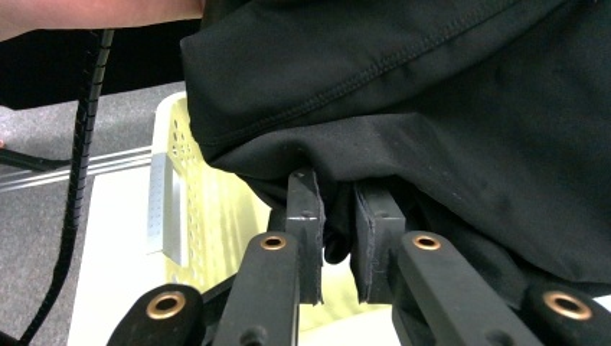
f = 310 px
I'd like to know the distance between the surface at [154, 142] and the surface at [51, 84]. In mm, please. Answer in JSON.
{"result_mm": 1203}
Estimate the real-world distance between the surface at [271, 129] and the surface at [535, 176]. In mm, please. Answer in JSON.
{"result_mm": 94}
How far does the camera sit from the surface at [265, 136]? In mm, please. Answer in JSON.
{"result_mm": 92}
What's the camera's distance to the surface at [535, 176]? In mm, please. Answer in JSON.
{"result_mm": 110}
How far does the camera sit from the surface at [51, 84]? In mm, please. Answer in JSON.
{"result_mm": 1096}
